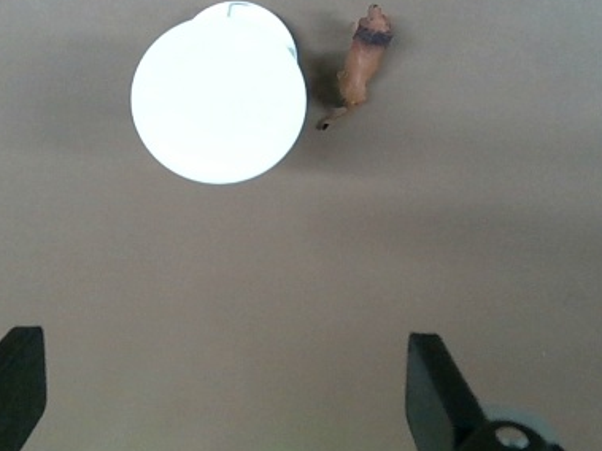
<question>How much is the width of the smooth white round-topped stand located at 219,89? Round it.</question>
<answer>4 inches</answer>
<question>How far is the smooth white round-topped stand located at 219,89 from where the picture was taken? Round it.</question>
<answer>16 inches</answer>
